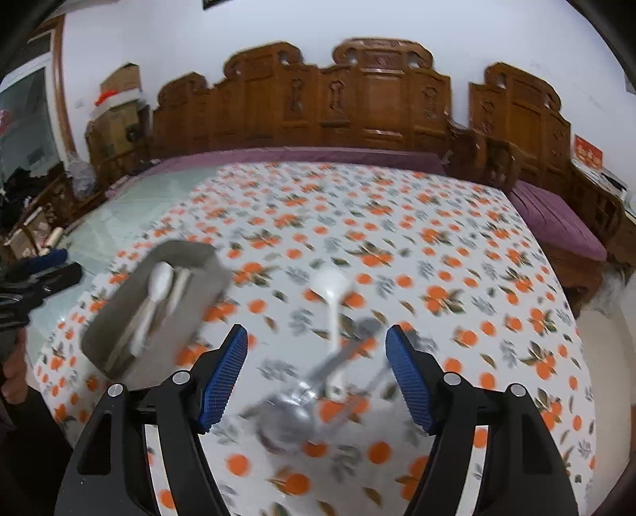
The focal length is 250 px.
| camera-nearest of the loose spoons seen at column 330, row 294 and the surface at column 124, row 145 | the loose spoons seen at column 330, row 294 |
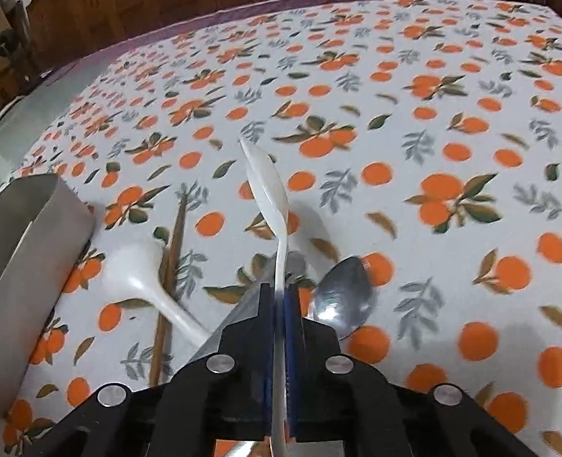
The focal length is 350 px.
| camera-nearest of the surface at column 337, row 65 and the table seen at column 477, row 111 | the table seen at column 477, row 111 |
